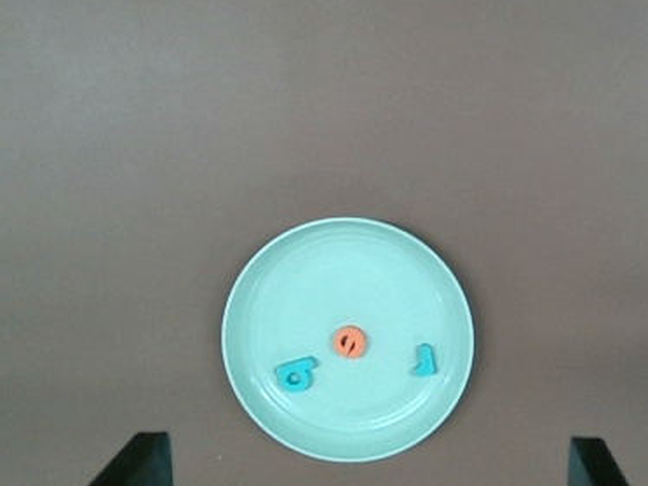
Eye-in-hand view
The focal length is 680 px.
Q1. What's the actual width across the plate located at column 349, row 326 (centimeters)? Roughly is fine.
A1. Approximately 20 centimeters.

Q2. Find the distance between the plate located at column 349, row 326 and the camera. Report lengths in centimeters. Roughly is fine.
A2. Approximately 55 centimeters.

